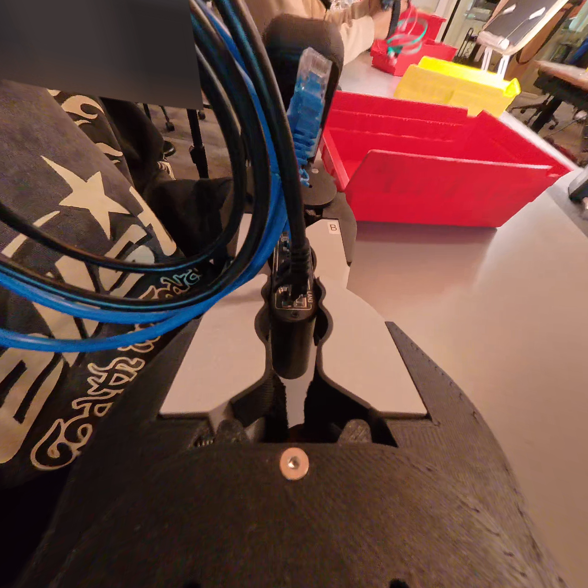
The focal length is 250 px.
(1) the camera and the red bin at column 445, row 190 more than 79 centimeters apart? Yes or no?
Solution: no
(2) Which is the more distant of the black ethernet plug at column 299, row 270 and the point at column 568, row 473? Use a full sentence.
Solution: Of the black ethernet plug at column 299, row 270 and the point at column 568, row 473, the more distant from the viewpoint is the point at column 568, row 473.
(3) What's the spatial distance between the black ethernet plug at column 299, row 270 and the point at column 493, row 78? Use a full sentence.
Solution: Between the black ethernet plug at column 299, row 270 and the point at column 493, row 78, the distance is 112.0 centimeters.
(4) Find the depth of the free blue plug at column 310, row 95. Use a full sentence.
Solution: The free blue plug at column 310, row 95 appears at a camera distance of 9.2 centimeters.
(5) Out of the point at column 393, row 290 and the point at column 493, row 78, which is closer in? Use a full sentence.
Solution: Of the point at column 393, row 290 and the point at column 493, row 78, the camera is closer to the point at column 393, row 290.
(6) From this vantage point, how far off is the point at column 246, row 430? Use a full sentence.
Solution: Along the camera's viewing axis, the point at column 246, row 430 is 18.4 centimeters out.
